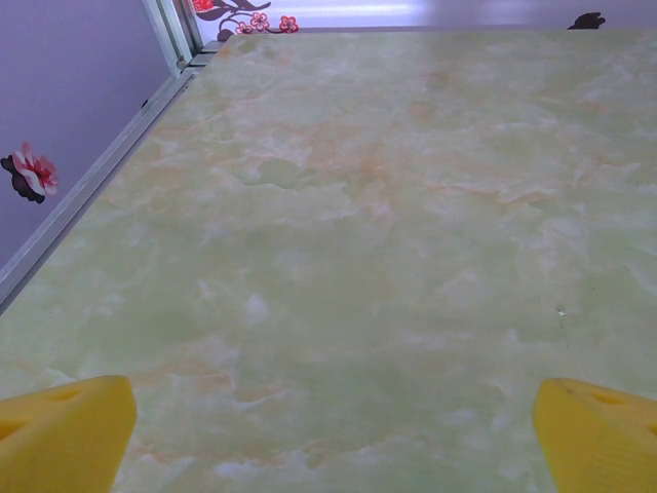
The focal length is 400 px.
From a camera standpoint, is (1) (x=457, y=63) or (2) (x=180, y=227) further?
(1) (x=457, y=63)

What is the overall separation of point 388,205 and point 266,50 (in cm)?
24.2

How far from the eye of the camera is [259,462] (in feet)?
0.491

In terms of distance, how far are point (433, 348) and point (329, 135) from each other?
0.170m

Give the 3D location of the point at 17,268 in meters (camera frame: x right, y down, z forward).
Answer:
(-0.197, 0.014, 0.254)

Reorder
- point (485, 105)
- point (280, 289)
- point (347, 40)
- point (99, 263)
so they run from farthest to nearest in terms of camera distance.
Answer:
point (347, 40), point (485, 105), point (99, 263), point (280, 289)

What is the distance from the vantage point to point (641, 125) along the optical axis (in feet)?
0.836

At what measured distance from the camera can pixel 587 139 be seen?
0.827ft

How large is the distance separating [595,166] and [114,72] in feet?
1.301

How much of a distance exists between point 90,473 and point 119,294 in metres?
0.144

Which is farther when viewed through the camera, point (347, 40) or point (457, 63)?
point (347, 40)

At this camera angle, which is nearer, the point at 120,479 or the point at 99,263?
the point at 120,479

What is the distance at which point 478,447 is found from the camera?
0.146 m

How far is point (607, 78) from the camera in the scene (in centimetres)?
29.4

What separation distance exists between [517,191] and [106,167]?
0.299 meters

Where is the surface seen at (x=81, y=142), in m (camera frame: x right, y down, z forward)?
(-0.211, -0.089, 0.342)

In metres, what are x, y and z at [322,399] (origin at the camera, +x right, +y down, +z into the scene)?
(-0.002, 0.062, 0.163)

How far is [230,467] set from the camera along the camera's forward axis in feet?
0.491

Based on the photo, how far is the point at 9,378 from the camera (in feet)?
0.602

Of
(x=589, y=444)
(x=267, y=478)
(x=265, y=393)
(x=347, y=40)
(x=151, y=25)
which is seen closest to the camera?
(x=589, y=444)

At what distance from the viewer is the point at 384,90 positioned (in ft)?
1.030

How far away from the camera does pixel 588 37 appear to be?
1.105 ft

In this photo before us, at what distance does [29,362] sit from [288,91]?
0.829 feet
